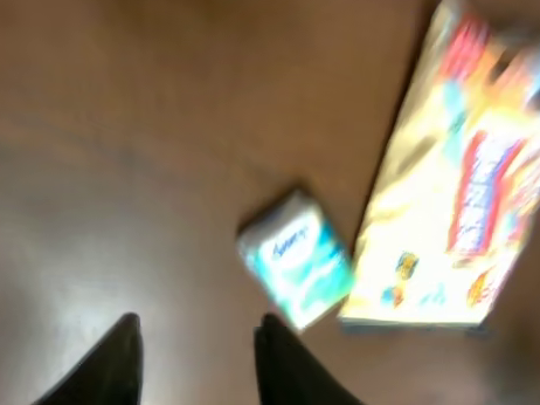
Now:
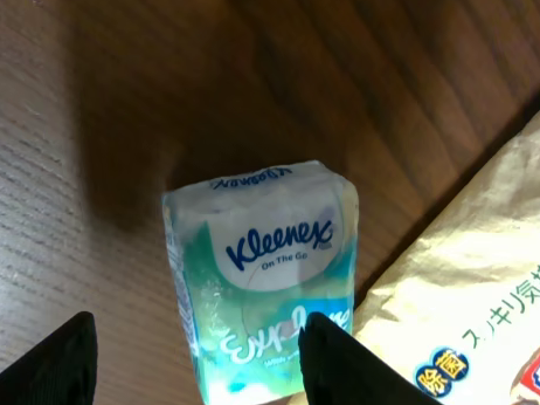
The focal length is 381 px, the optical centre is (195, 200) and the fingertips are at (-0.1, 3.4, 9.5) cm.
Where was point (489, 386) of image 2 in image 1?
[435, 262]
